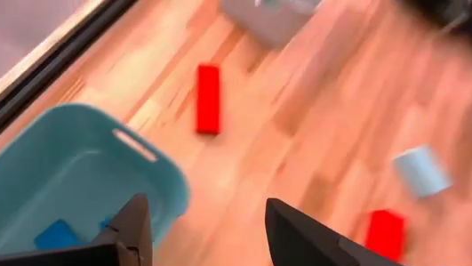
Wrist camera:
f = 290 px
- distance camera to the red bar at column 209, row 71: 36.3 cm
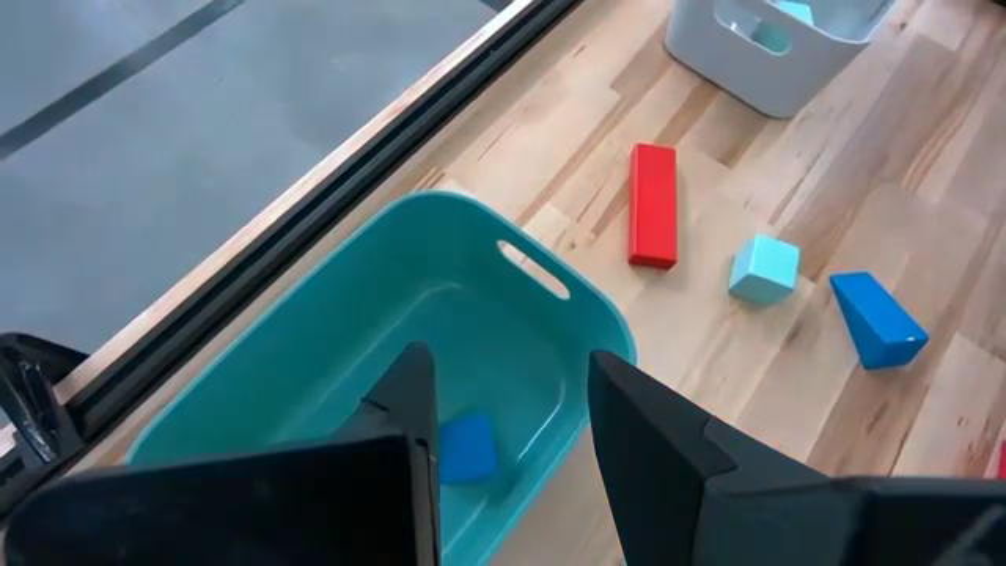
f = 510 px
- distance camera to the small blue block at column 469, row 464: 26.7 cm
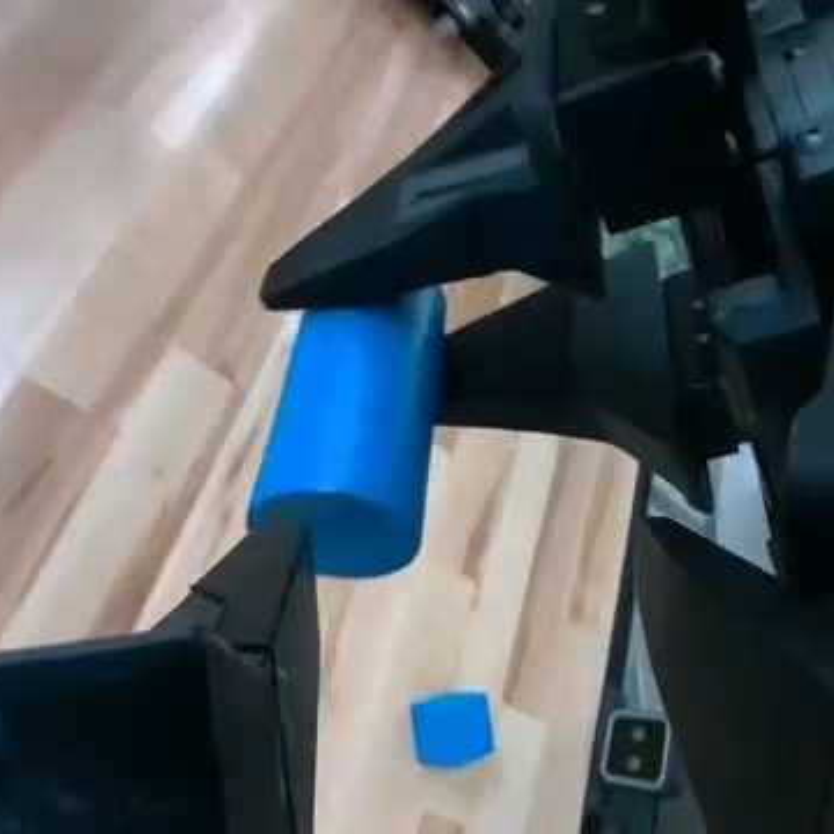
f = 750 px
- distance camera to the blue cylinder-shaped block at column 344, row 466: 12.4 cm
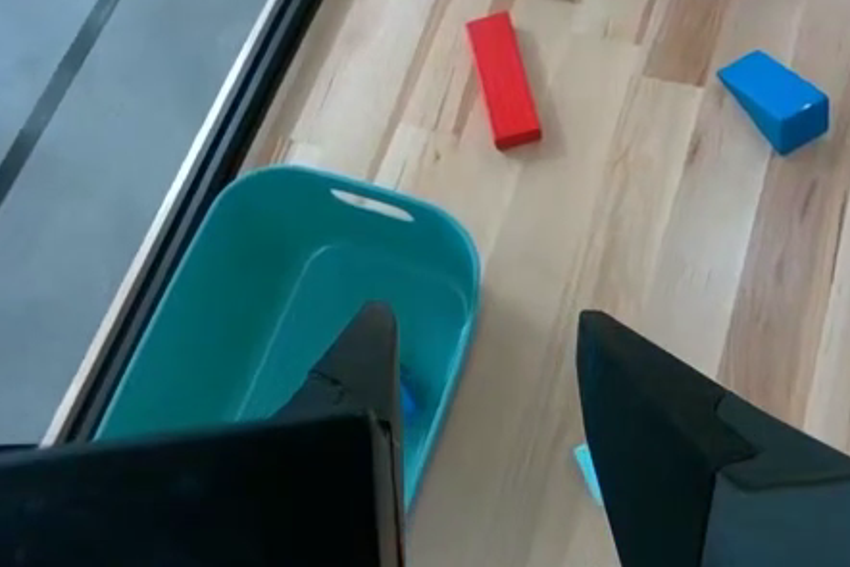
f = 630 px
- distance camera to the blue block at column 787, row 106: 33.7 cm
